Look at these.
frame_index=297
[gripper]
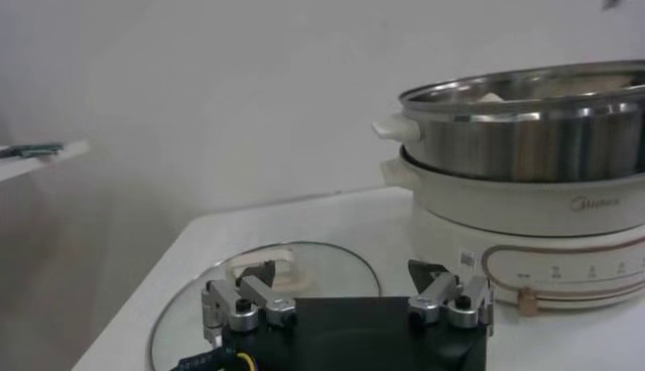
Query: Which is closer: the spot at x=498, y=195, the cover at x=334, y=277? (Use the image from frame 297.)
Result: spot at x=498, y=195
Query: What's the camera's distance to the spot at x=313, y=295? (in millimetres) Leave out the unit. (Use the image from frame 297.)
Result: 418
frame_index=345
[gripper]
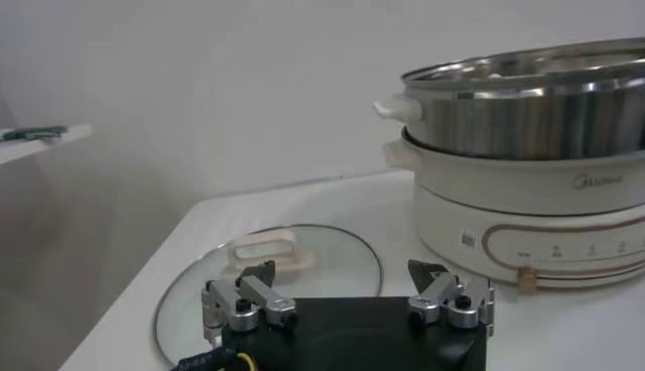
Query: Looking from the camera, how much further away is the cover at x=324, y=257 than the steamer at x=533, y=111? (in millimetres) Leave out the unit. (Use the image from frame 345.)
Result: 185
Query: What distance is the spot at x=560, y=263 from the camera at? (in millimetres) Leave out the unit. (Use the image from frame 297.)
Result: 308
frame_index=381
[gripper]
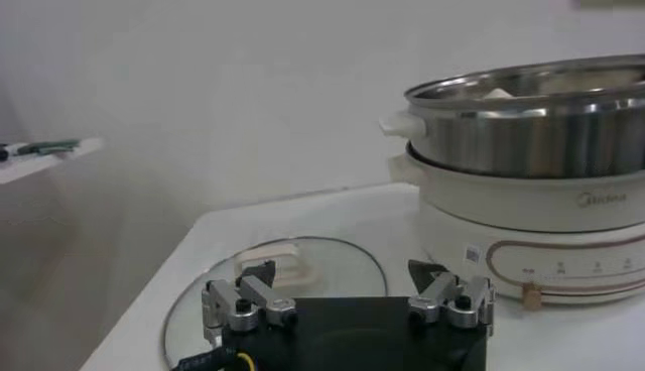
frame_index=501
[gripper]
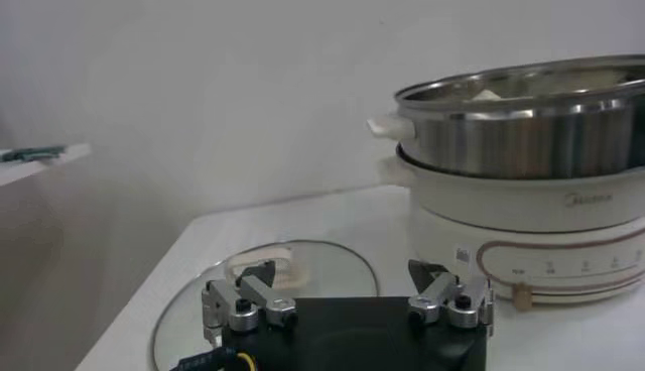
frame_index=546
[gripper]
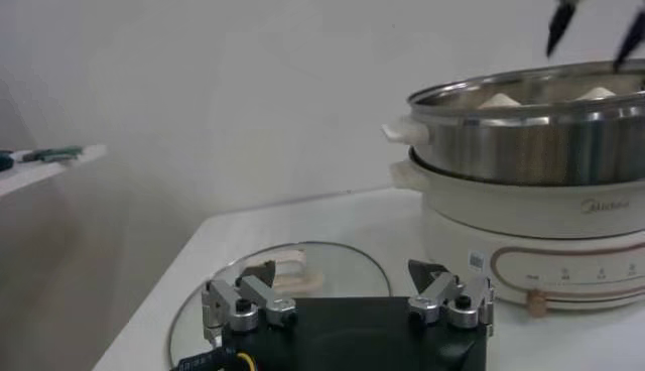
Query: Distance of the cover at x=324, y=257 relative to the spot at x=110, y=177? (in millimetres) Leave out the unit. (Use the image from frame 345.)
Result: 553
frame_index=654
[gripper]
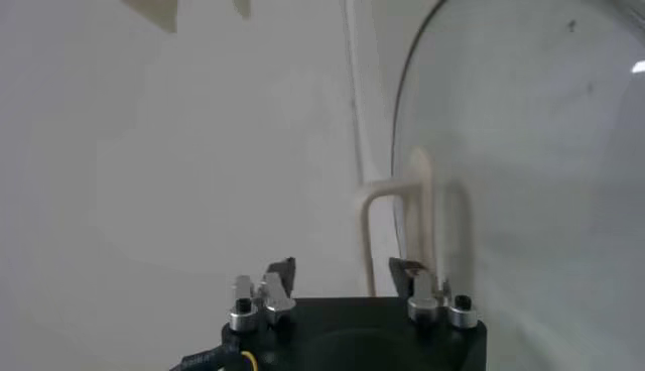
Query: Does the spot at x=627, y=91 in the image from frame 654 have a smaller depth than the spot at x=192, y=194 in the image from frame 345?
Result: yes
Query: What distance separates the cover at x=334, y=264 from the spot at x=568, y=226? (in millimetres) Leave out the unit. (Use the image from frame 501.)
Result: 283
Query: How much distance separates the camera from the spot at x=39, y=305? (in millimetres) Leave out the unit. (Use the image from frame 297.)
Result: 807
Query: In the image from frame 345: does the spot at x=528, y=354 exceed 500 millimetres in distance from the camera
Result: no
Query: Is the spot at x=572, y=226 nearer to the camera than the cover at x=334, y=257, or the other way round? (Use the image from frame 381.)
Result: spot at x=572, y=226
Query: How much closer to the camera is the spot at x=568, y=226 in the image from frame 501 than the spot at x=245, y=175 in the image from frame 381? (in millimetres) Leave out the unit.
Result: 425
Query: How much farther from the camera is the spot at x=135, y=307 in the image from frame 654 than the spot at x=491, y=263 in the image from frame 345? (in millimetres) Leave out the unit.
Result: 186
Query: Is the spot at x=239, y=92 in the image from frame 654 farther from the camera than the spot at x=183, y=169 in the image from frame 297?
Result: no
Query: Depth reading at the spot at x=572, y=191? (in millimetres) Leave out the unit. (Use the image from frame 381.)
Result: 285
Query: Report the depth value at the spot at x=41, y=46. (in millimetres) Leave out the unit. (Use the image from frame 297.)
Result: 613
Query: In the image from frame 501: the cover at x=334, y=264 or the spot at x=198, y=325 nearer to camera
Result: spot at x=198, y=325
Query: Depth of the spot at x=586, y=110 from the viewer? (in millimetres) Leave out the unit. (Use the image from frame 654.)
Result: 111
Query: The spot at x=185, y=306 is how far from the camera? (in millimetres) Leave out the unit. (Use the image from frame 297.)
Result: 432
